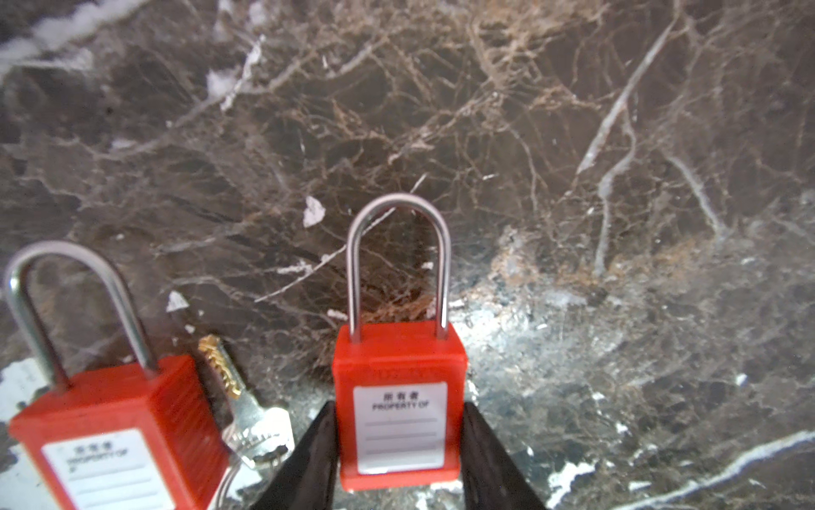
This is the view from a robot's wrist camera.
Question: From the camera's view, is the claim 'the silver key @ (259, 436) is not right of the red padlock @ (400, 365)' mistaken? Return JSON.
Answer: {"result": "no"}

Question: Scanning the photo bottom row first and moving up, which gets encountered later, the red padlock @ (400, 365) or the marble @ (601, 133)? Return JSON.
Answer: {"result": "the marble"}

Question: If a plan requires the silver key @ (259, 436) to be left of the gripper in the camera view, is that requirement met? Return JSON.
Answer: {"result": "yes"}

Question: If a card slides sideways across the lens and the red padlock @ (400, 365) is still visible after the marble @ (601, 133) is hidden, which side did the card come from, left or right? Return JSON.
Answer: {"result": "right"}

Question: Which direction, left or right, must x grow across the image so that the silver shackle @ (408, 200) gets a smaller x than the marble @ (601, 133)? Return JSON.
Answer: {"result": "right"}

Question: A scanner reads this picture one horizontal line at a time, beginning with the bottom line. Which of the silver key @ (259, 436) or the silver shackle @ (408, 200) does it reach first? Return JSON.
Answer: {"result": "the silver key"}

